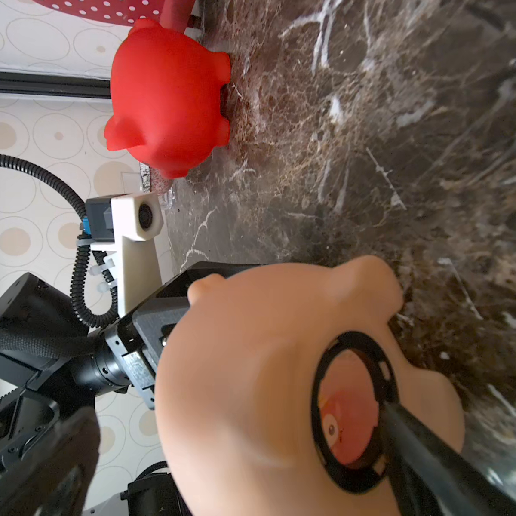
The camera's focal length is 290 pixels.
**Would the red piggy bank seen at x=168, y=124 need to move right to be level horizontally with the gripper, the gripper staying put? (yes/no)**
Yes

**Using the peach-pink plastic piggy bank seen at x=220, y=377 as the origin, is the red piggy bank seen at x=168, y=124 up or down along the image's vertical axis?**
Up

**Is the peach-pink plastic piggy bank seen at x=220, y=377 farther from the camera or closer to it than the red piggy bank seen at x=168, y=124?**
Closer

